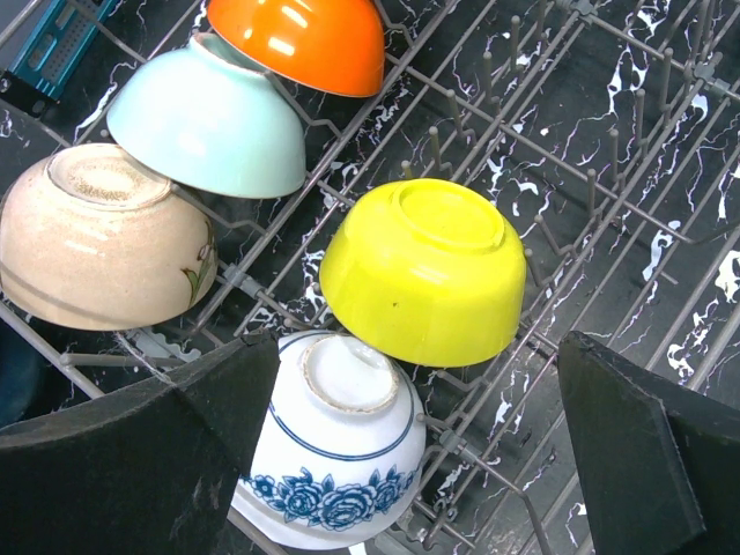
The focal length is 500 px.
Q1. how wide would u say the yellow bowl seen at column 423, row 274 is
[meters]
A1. 0.100

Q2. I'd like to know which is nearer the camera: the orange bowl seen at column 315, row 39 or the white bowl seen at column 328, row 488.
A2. white bowl

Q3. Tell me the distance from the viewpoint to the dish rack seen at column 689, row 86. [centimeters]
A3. 39.5

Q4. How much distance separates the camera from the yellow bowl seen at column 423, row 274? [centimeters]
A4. 22.6

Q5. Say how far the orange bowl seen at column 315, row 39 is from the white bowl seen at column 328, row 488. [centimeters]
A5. 24.6

